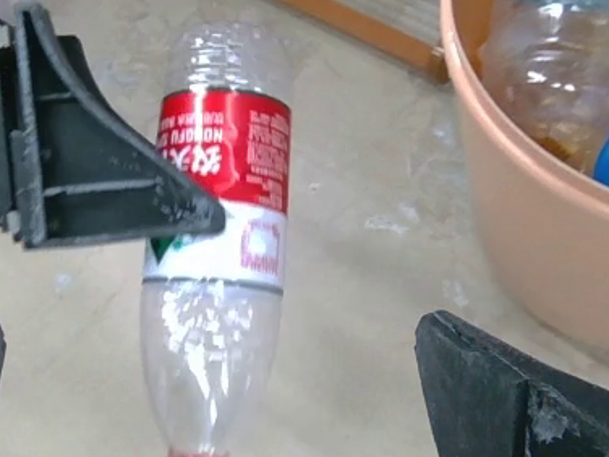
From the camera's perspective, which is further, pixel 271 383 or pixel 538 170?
pixel 271 383

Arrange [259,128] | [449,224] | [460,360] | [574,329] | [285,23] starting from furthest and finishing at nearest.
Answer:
[285,23] → [449,224] → [574,329] → [259,128] → [460,360]

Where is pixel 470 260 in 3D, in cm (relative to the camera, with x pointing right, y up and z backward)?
(11.8, -2.3, -52.6)

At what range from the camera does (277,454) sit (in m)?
0.497

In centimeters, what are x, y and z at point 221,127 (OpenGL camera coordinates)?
(-3.8, 4.5, -31.2)

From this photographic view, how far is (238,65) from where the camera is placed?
321 mm

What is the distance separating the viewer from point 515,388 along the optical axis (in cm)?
10.5

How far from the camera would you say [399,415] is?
0.492 m

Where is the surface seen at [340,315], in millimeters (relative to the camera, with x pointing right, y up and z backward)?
(25, -65, -528)

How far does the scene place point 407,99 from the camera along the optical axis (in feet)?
1.932

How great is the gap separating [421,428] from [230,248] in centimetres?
24.7

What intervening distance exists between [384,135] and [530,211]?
26.1 centimetres

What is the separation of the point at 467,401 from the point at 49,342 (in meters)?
0.513

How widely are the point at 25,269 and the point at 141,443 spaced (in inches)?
7.78

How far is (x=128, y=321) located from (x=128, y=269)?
4.6cm

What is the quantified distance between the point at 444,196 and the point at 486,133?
0.811 feet

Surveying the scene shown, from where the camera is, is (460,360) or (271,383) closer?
(460,360)

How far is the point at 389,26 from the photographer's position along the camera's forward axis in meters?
0.590

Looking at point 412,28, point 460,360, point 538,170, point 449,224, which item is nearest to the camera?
point 460,360

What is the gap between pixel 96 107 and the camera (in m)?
0.283

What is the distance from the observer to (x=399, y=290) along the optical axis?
52.7cm

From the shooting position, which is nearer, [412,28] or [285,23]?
[412,28]

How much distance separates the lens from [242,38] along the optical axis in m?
0.327
